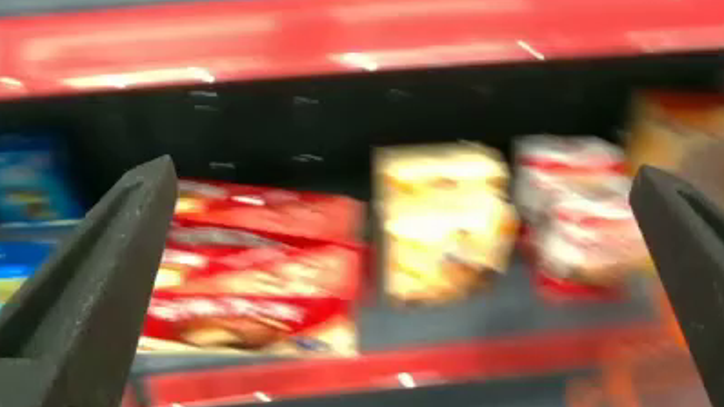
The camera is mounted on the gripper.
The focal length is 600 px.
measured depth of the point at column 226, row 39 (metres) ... 0.326
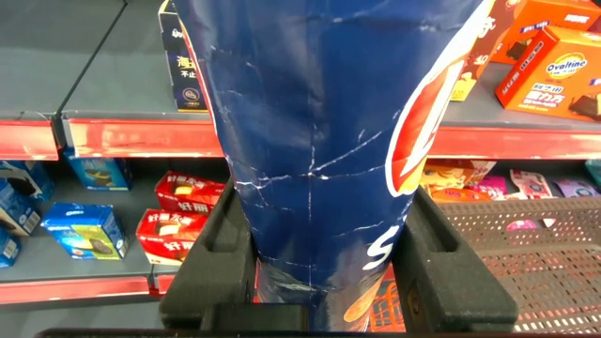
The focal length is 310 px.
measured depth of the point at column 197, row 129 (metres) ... 0.317
